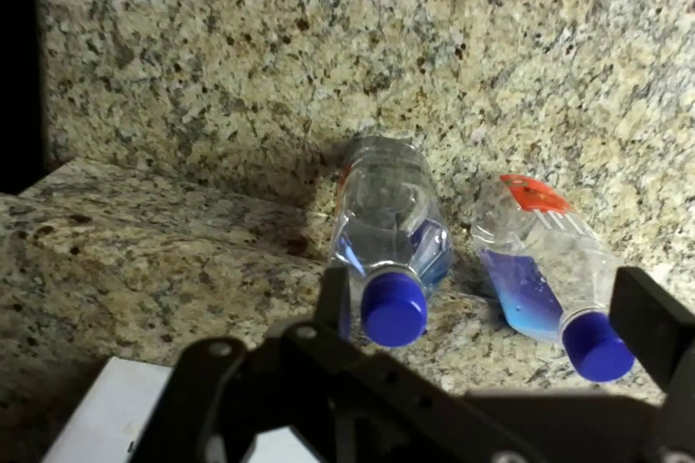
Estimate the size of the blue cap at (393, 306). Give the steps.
Actual span ≈ 3.3 cm
Edges: (393, 272), (393, 346)
Apparent span = 346 − 272 = 74 px
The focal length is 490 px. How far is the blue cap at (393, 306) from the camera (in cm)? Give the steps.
Distance = focal length × actual span / apparent span = 490 × 3.3 / 74 = 21.9 cm
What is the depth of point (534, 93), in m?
0.348
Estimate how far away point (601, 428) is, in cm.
8.8
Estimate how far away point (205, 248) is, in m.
0.281
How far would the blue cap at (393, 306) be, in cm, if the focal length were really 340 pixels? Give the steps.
Distance = focal length × actual span / apparent span = 340 × 3.3 / 74 = 15.2 cm
